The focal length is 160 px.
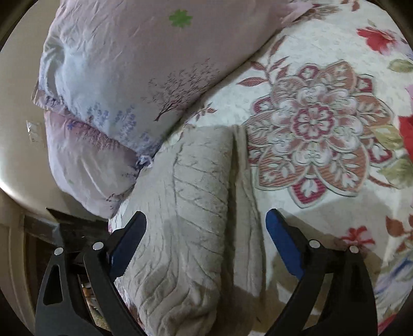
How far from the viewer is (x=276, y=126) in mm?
124

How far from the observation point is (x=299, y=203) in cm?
9.7

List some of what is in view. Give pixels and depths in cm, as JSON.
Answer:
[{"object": "bedspread", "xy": [323, 129], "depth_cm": 9.3}]

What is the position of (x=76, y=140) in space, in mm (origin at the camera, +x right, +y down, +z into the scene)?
(-332, -73, 298)

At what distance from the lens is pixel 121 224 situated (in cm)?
42.7

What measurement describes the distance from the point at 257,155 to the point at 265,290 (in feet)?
0.378

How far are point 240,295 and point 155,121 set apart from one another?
0.959 feet

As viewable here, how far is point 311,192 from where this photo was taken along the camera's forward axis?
0.092 metres

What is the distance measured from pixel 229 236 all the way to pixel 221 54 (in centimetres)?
22.7

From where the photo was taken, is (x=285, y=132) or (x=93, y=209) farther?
(x=93, y=209)

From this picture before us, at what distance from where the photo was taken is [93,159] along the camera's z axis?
339 mm

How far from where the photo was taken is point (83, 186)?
40.1 centimetres

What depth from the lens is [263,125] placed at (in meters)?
0.136

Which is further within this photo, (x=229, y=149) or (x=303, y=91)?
(x=229, y=149)

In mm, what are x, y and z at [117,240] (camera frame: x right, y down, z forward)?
(-51, 40, 74)

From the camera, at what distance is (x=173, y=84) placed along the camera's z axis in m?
0.216

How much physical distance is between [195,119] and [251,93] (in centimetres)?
10.6

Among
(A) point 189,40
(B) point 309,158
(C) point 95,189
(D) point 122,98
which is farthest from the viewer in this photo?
(C) point 95,189
